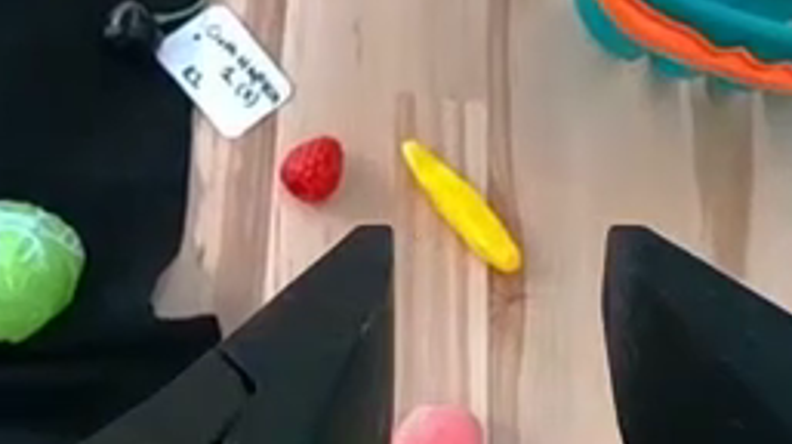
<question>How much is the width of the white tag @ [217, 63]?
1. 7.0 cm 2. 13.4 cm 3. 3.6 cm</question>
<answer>3</answer>
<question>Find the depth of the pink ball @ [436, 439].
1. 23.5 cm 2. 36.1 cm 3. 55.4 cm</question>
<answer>2</answer>
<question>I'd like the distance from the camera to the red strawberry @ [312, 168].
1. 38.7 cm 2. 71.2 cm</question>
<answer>1</answer>
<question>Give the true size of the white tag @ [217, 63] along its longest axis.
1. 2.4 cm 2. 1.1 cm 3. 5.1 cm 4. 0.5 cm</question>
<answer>3</answer>
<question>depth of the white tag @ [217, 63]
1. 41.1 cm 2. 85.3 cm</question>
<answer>1</answer>
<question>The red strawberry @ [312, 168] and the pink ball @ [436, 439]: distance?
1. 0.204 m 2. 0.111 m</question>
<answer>2</answer>
